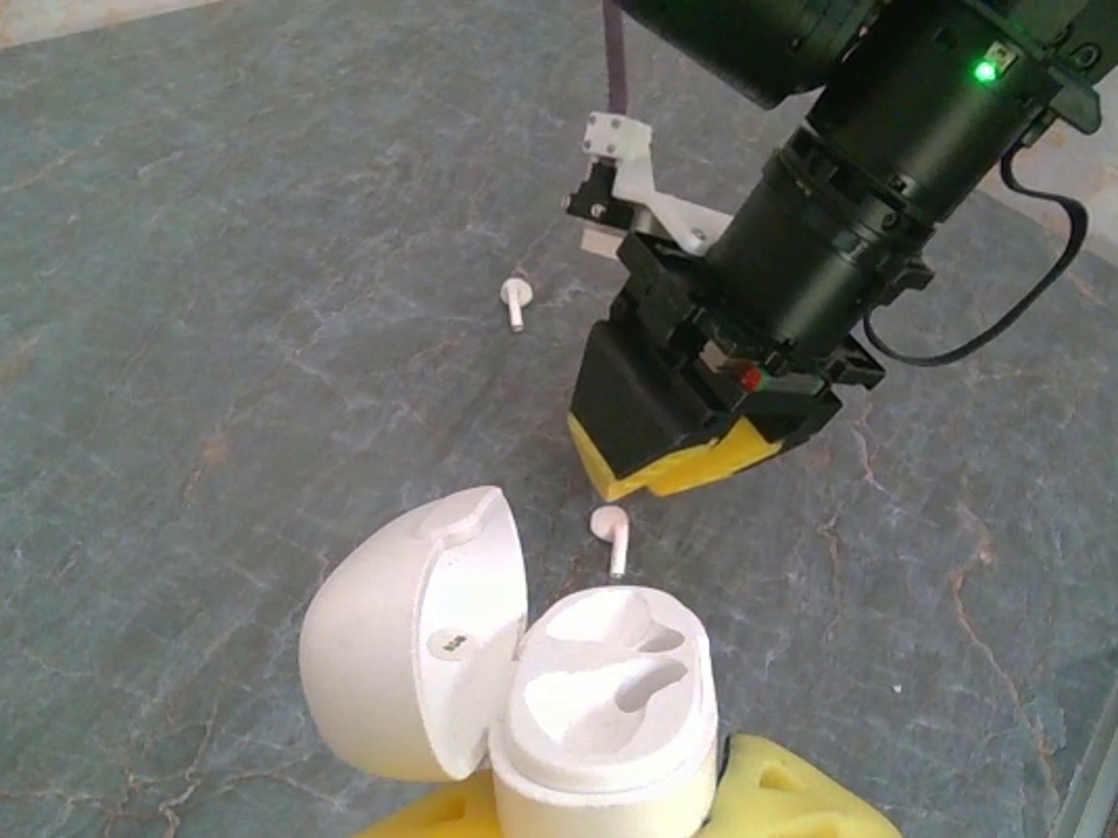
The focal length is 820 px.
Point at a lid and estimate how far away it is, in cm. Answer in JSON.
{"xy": [414, 626], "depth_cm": 7.4}
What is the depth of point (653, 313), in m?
0.27
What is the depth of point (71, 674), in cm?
28.5
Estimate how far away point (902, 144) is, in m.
0.23
